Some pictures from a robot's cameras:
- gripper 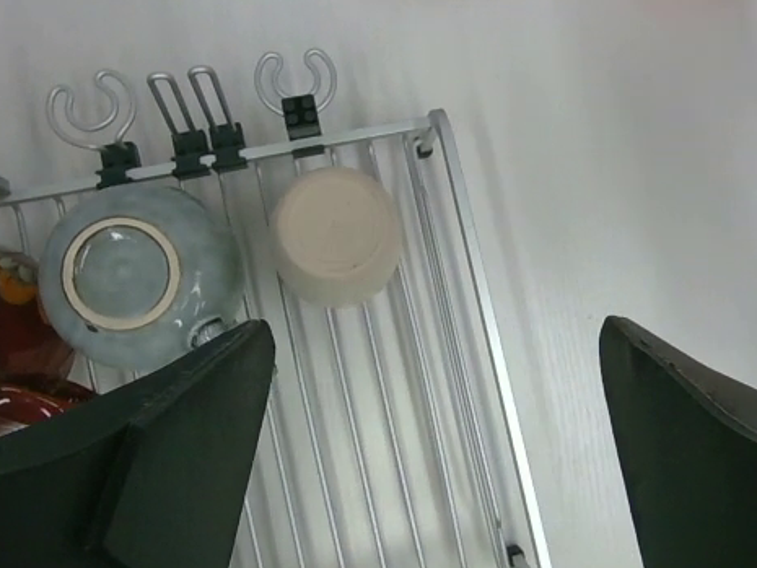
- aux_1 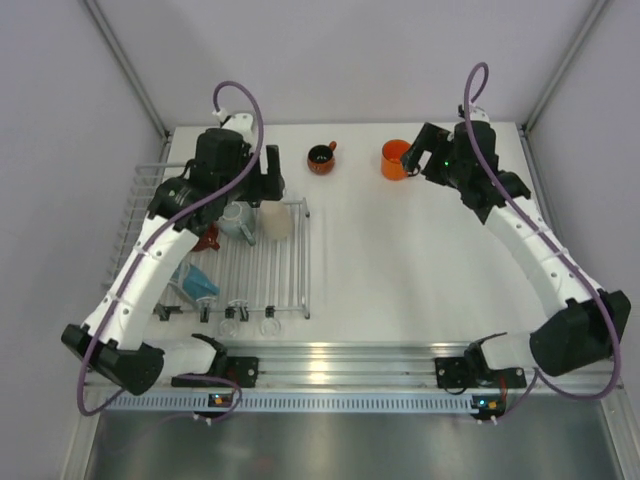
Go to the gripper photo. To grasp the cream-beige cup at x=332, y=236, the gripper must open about 6 cm.
